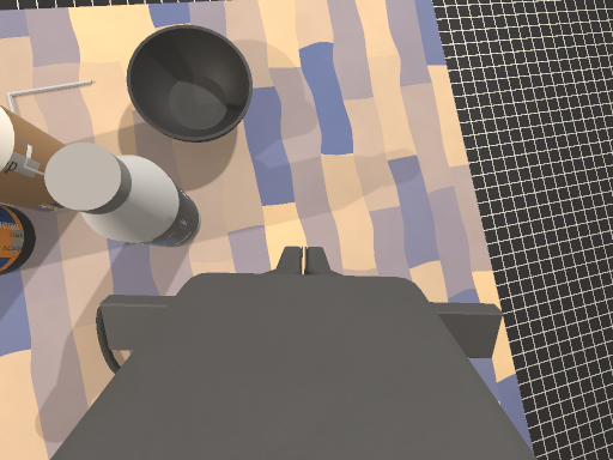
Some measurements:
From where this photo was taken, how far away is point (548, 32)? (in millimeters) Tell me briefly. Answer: The distance between the lens and point (548, 32) is 1302 mm.
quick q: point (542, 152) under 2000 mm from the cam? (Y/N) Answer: Y
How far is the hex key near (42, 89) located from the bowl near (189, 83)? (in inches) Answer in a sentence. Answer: The distance from the hex key near (42, 89) to the bowl near (189, 83) is 5.0 in.
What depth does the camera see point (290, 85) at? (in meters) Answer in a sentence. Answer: Relative to the camera, point (290, 85) sits at a depth of 0.330 m.
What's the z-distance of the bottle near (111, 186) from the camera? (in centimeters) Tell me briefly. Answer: The depth of the bottle near (111, 186) is 14.0 cm.
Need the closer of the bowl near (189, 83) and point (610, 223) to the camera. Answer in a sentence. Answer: Out of the bowl near (189, 83) and point (610, 223), closest to the camera is the bowl near (189, 83).
